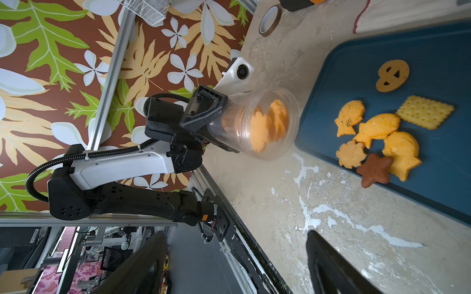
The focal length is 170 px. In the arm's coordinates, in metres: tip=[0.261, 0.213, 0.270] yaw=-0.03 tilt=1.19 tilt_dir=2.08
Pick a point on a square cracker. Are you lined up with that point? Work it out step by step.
Square cracker: at (425, 112)
Going straight down, the gripper lands at: (379, 238)
Gap right in the picture ≈ 0.098 m
Gap up in the picture ≈ 0.140 m
Picture right, in the arm's axes = (cos(yaw), sin(yaw)) = (cos(-0.03), sin(-0.03)) = (1.000, -0.030)
Picture up, in the arm's axes = (-sin(yaw), cos(yaw)) = (0.030, 1.000)
Move = gap right × picture right + gap up × picture up = 0.098 × (1.000, -0.030) + 0.140 × (0.030, 1.000) = (0.102, 0.137) m
New position = tip + move = (0.261, 0.213) + (0.102, 0.137) = (0.363, 0.350) m
Distance to move = √(0.102² + 0.137²) = 0.171 m
Lined up (within 0.02 m)? 0.171 ≥ 0.02, so no
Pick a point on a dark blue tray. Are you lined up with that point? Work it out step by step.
Dark blue tray: at (355, 62)
Going straight down, the gripper lands at: (379, 238)
Gap right in the picture ≈ 0.053 m (measured parallel to the ground, though from here the point appears left of the landing spot)
Gap up in the picture ≈ 0.279 m
Picture right, in the arm's axes = (cos(yaw), sin(yaw)) = (cos(-0.03), sin(-0.03)) = (1.000, -0.030)
Picture up, in the arm's axes = (-sin(yaw), cos(yaw)) = (0.030, 1.000)
Move = gap right × picture right + gap up × picture up = 0.053 × (1.000, -0.030) + 0.279 × (0.030, 1.000) = (0.061, 0.277) m
New position = tip + move = (0.261, 0.213) + (0.061, 0.277) = (0.322, 0.490) m
Distance to move = √(0.061² + 0.277²) = 0.284 m
Lined up (within 0.02 m)? 0.284 ≥ 0.02, so no
